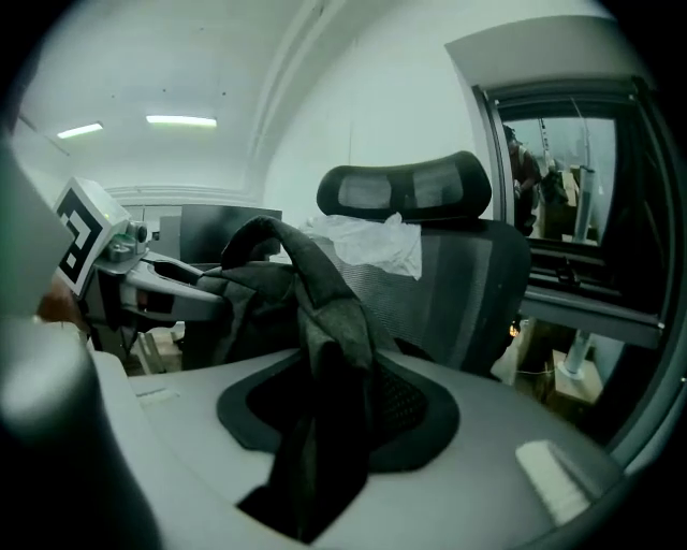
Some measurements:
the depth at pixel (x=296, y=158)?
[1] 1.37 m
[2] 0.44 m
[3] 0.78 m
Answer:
1
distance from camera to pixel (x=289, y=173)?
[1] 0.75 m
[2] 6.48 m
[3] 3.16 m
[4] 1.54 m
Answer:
4
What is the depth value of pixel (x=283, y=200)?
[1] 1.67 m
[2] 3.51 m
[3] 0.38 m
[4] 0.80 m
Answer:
1
